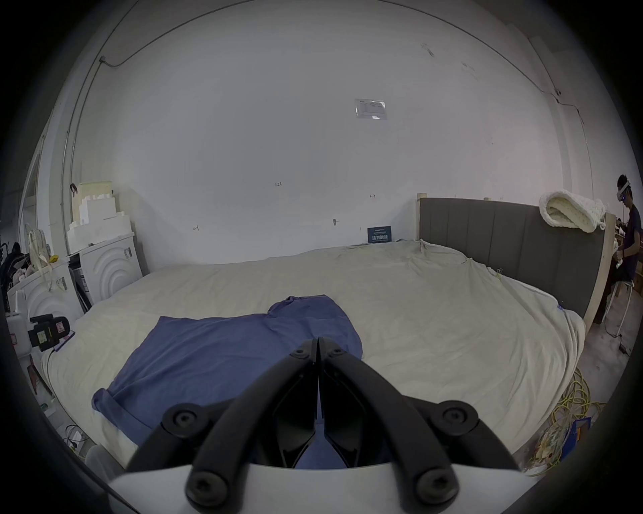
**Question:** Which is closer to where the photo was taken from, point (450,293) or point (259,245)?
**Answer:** point (450,293)

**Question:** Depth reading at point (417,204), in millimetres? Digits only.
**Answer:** 1173

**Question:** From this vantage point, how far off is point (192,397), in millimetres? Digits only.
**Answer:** 254

